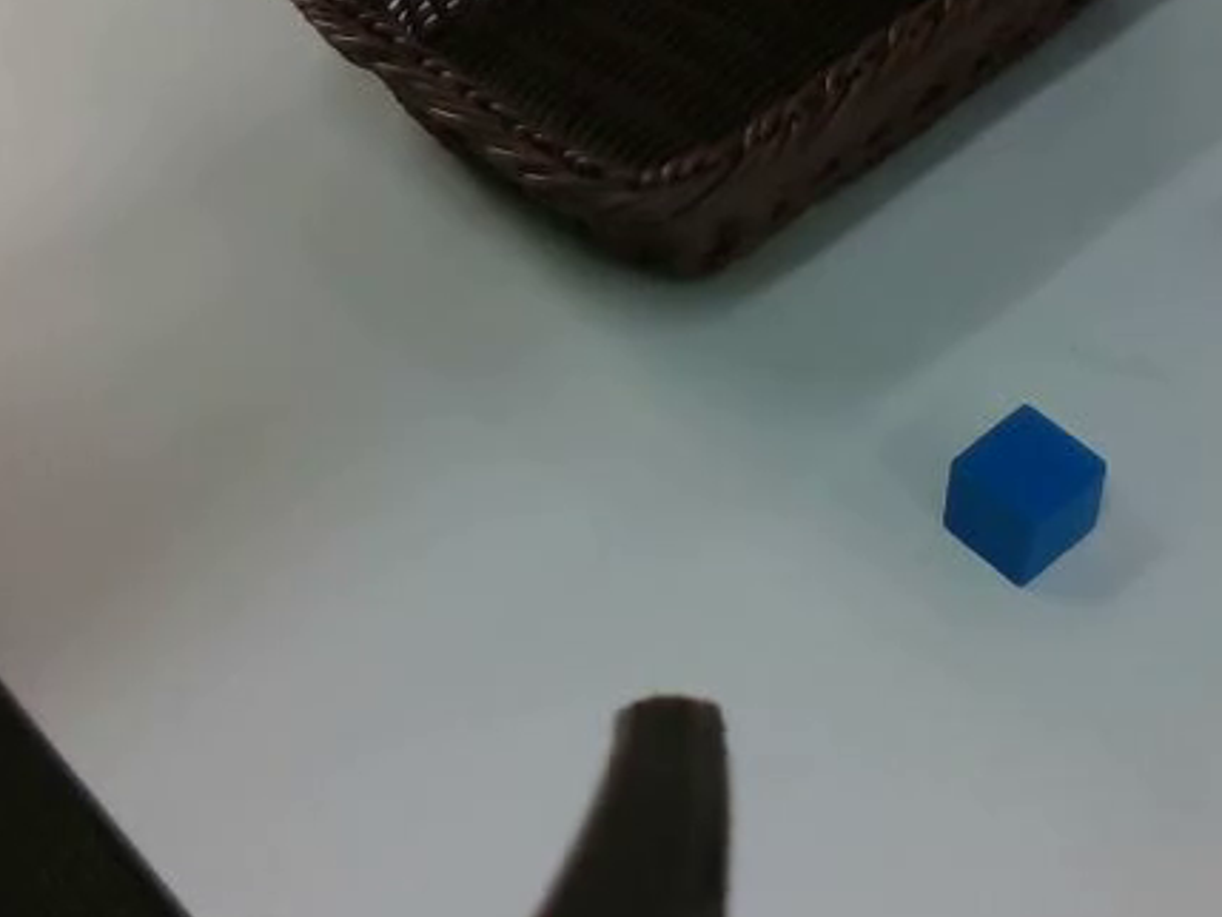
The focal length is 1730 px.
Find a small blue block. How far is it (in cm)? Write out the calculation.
Position in the image: (1024, 496)
Endpoints: (977, 550), (1069, 437)
Size in the image = √((1069 - 977)² + (550 - 437)²) = 146 px
Actual size ≈ 3.9 cm
Distance from the camera = focal length × actual size / size in the image = 1730 × 3.9 / 146 = 46.2 cm
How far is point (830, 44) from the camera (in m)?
0.61
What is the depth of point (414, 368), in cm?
53.8
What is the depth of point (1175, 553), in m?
0.48
